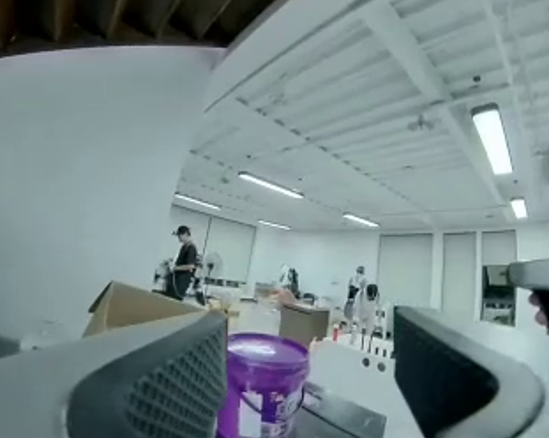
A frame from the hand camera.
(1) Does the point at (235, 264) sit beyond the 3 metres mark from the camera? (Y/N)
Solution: Y
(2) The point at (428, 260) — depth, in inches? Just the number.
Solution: 209.6
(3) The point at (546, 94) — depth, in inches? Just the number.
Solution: 51.9
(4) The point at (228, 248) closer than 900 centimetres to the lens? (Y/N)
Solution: Y
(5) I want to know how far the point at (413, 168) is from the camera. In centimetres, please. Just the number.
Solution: 316.9
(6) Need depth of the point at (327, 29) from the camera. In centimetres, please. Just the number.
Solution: 120.6
